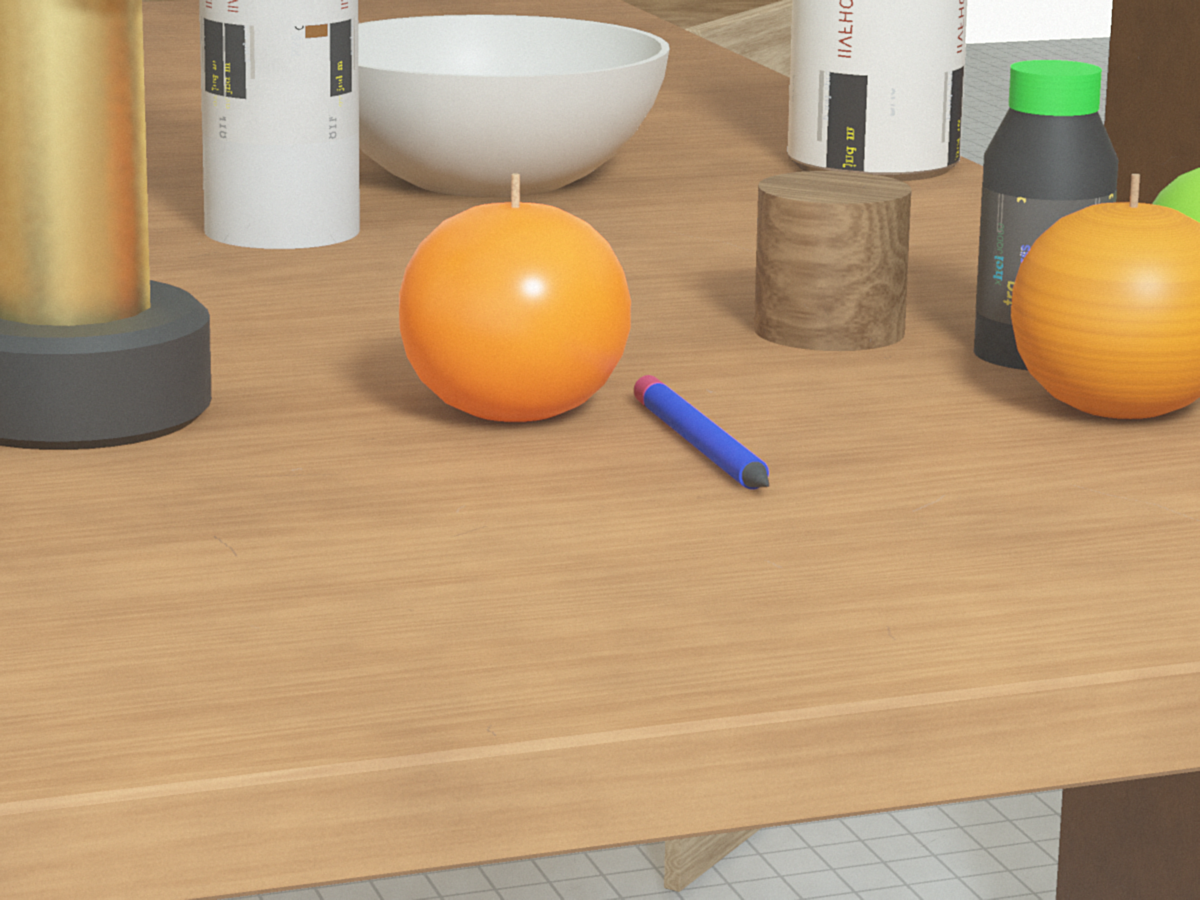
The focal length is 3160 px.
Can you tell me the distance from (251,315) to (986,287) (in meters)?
0.256

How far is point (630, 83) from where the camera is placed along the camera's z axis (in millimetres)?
1267

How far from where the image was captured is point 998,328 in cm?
105.4

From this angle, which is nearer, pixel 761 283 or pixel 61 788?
pixel 61 788

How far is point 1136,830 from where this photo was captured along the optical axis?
2.029 m

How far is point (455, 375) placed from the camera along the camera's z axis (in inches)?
37.78

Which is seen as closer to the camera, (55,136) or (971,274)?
(55,136)

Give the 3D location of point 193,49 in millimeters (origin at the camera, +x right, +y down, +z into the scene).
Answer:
(-207, -204, 1613)

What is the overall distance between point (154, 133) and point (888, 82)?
1.086 ft

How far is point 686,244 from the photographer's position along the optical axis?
1218mm

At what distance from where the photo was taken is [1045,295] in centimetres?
97.6

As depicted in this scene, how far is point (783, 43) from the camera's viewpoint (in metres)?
2.356

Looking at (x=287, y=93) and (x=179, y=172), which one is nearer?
(x=287, y=93)

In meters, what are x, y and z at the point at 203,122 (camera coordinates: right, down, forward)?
(-0.151, -0.125, 1.208)

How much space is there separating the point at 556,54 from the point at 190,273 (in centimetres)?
26.9

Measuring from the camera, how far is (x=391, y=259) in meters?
1.188

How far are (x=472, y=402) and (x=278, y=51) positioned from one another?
26.4 cm
